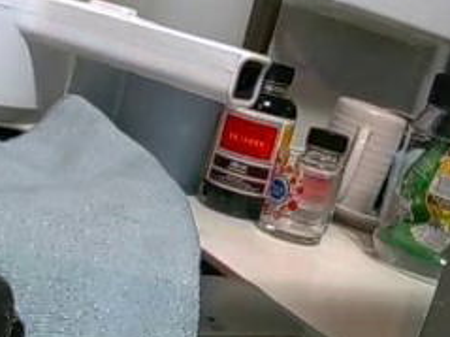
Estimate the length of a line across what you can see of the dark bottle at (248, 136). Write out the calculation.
Physical size: about 5.7 cm
Edge pixels: (220, 127), (282, 148)
Size in the image = sqrt((282 - 220)^2 + (148 - 127)^2) = 65 px
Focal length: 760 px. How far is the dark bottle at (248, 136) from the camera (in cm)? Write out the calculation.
Distance = focal length * physical size / size in the image = 760 * 5.7 / 65 = 66.6 cm
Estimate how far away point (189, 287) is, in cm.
30.4
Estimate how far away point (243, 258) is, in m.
0.53
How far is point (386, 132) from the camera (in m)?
0.77
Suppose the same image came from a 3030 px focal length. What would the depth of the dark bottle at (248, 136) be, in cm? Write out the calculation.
Distance = focal length * physical size / size in the image = 3030 * 5.7 / 65 = 265.7 cm
